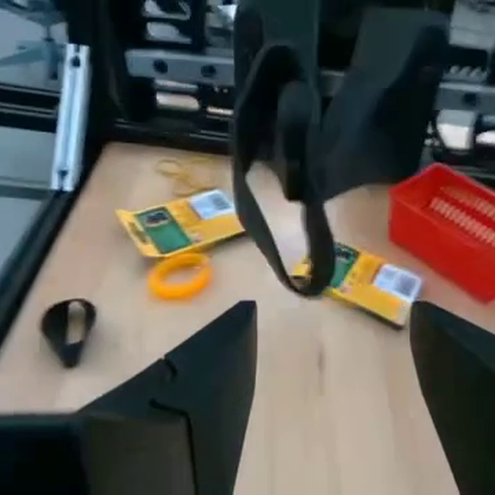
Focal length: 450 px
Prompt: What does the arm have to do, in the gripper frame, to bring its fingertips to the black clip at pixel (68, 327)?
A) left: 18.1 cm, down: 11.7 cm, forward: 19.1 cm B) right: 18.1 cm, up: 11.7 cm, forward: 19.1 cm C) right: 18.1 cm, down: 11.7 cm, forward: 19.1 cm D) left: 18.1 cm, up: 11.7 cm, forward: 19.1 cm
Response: A) left: 18.1 cm, down: 11.7 cm, forward: 19.1 cm

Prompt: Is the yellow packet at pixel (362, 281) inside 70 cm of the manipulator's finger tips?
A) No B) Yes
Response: B) Yes

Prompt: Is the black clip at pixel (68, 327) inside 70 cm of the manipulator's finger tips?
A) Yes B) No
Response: A) Yes

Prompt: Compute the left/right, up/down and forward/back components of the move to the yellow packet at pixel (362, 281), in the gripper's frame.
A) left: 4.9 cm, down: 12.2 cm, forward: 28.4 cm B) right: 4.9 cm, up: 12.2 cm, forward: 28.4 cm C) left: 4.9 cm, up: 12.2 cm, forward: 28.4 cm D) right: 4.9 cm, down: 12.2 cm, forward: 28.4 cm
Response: D) right: 4.9 cm, down: 12.2 cm, forward: 28.4 cm

